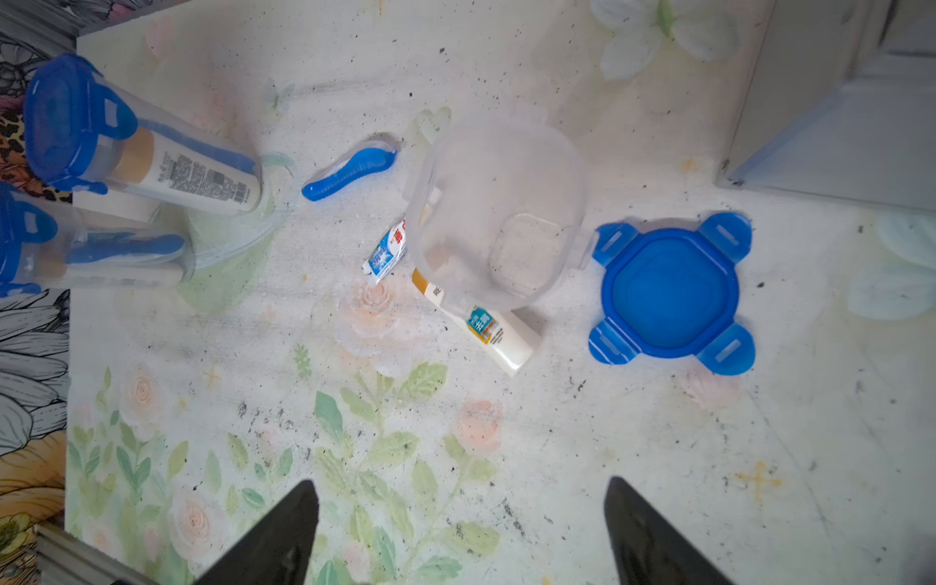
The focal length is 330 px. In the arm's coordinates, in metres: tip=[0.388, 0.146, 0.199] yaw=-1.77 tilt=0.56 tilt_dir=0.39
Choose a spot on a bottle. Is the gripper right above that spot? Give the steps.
Bottle: at (505, 336)
Going straight down, the gripper lands at: (537, 369)
Gap right in the picture ≈ -0.021 m
Gap up in the picture ≈ 0.028 m
Picture right, in the arm's axes = (cos(yaw), sin(yaw)) = (cos(-1.77), sin(-1.77)) = (-0.198, -0.980)
Picture up, in the arm's axes = (-sin(yaw), cos(yaw)) = (0.980, -0.198)
Move = gap right × picture right + gap up × picture up = -0.021 × (-0.198, -0.980) + 0.028 × (0.980, -0.198) = (0.032, 0.015) m
Goal = tip + move = (0.388, 0.146) + (0.032, 0.015) = (0.420, 0.161) m
Distance to move = √(0.032² + 0.015²) = 0.035 m
Lined up (within 0.02 m)? 0.035 ≥ 0.02, so no
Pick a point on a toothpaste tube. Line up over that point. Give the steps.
Toothpaste tube: at (391, 248)
Going straight down, the gripper lands at: (537, 369)
Gap right in the picture ≈ -0.132 m
Gap up in the picture ≈ 0.099 m
Picture right, in the arm's axes = (cos(yaw), sin(yaw)) = (cos(-1.77), sin(-1.77)) = (-0.198, -0.980)
Picture up, in the arm's axes = (-sin(yaw), cos(yaw)) = (0.980, -0.198)
Move = gap right × picture right + gap up × picture up = -0.132 × (-0.198, -0.980) + 0.099 × (0.980, -0.198) = (0.123, 0.110) m
Goal = tip + move = (0.388, 0.146) + (0.123, 0.110) = (0.511, 0.256) m
Distance to move = √(0.123² + 0.110²) = 0.165 m
Lined up before moving (within 0.02 m)? 0.165 ≥ 0.02, so no
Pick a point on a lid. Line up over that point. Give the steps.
Lid: at (671, 279)
Going straight down, the gripper lands at: (537, 369)
Gap right in the picture ≈ 0.095 m
Gap up in the picture ≈ 0.069 m
Picture right, in the arm's axes = (cos(yaw), sin(yaw)) = (cos(-1.77), sin(-1.77)) = (-0.198, -0.980)
Picture up, in the arm's axes = (-sin(yaw), cos(yaw)) = (0.980, -0.198)
Move = gap right × picture right + gap up × picture up = 0.095 × (-0.198, -0.980) + 0.069 × (0.980, -0.198) = (0.049, -0.107) m
Goal = tip + move = (0.388, 0.146) + (0.049, -0.107) = (0.437, 0.039) m
Distance to move = √(0.049² + (-0.107)²) = 0.118 m
Lined up before moving (within 0.02 m)? 0.118 ≥ 0.02, so no
